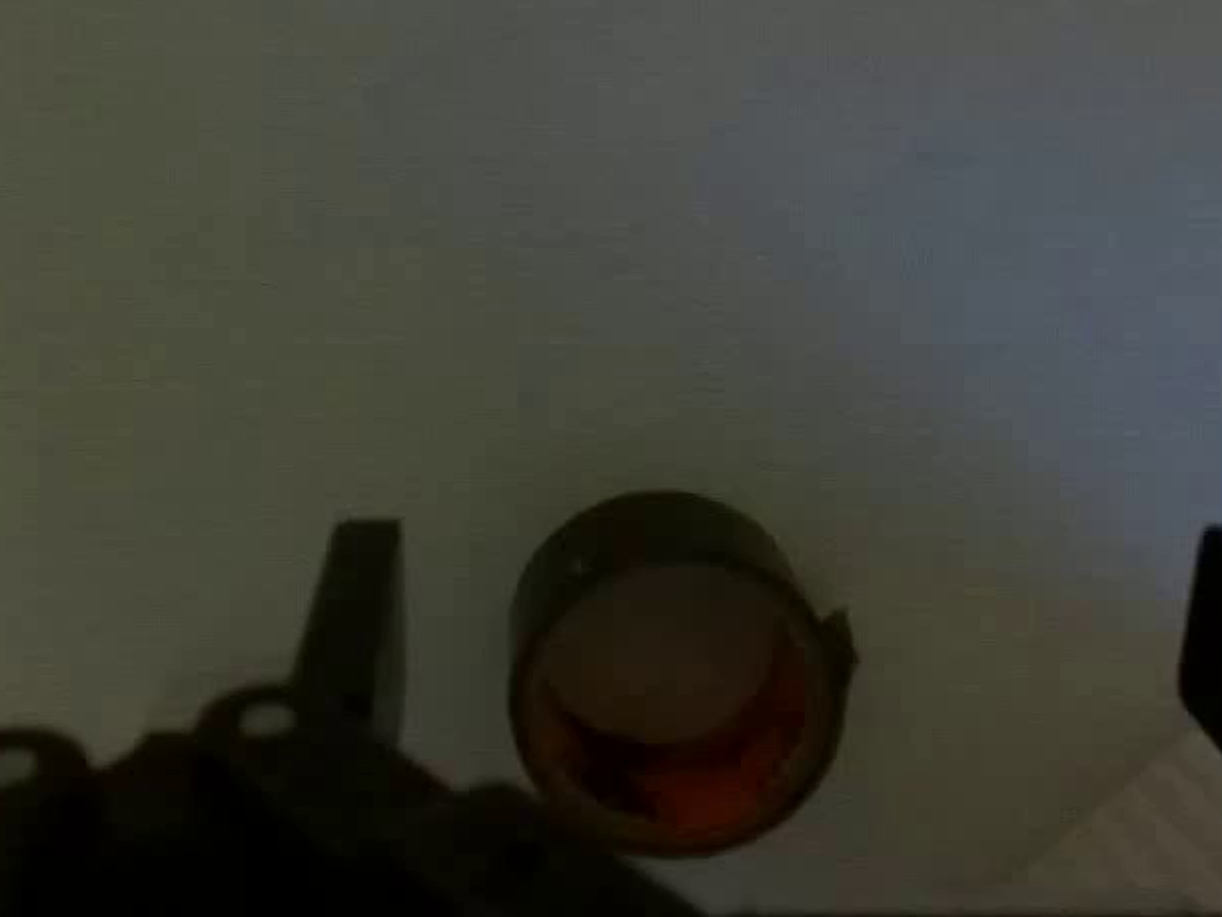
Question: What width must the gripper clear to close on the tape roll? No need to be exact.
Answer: About 5 cm.

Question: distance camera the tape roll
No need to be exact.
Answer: About 23 cm.

